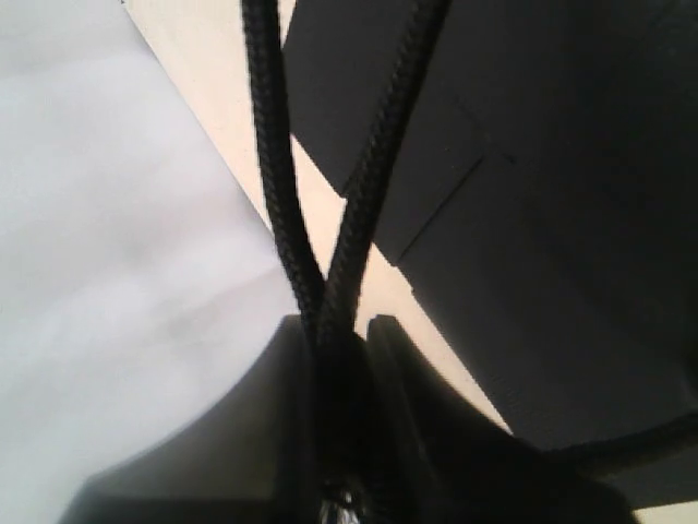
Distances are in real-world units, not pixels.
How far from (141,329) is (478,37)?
0.358 meters

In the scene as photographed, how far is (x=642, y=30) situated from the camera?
111 mm

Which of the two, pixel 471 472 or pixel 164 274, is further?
pixel 164 274

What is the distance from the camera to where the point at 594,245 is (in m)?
0.140

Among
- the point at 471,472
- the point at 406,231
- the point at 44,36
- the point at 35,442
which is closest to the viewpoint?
the point at 471,472

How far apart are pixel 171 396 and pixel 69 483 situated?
0.081 meters

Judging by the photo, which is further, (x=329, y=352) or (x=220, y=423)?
(x=329, y=352)

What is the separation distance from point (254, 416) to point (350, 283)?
0.036 m

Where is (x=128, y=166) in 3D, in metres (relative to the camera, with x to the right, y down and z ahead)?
(-0.192, -0.062, 0.474)

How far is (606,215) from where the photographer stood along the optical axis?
134 mm

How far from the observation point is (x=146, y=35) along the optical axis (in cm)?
53.2

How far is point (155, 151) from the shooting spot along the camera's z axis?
489mm

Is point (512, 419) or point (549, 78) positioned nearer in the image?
point (549, 78)

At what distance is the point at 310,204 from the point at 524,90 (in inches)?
10.85

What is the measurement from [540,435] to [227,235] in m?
0.339

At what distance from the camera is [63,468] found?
0.358 meters

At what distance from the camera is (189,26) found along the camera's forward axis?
44.3 centimetres

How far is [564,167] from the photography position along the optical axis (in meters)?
0.136

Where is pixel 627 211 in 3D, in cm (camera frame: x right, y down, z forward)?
(6.7, -0.6, 13.0)

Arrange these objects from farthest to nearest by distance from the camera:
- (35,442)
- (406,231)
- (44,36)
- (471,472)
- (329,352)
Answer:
(44,36), (35,442), (406,231), (329,352), (471,472)

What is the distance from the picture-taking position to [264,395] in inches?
3.37

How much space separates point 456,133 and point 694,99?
6.1 cm

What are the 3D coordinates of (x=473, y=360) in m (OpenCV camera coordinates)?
(0.049, 0.047, 0.207)
